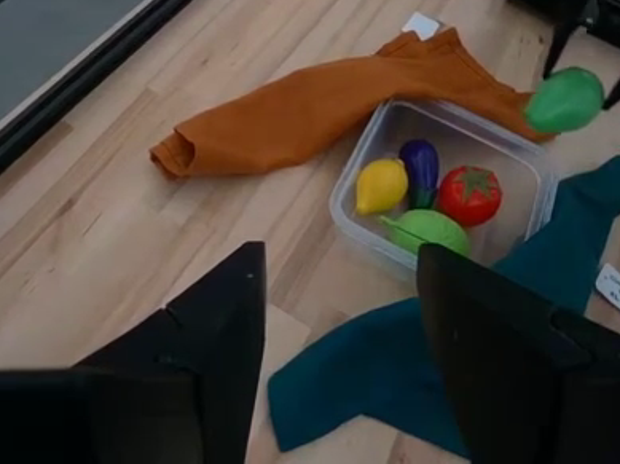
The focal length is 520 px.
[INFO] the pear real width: 0.06 m.
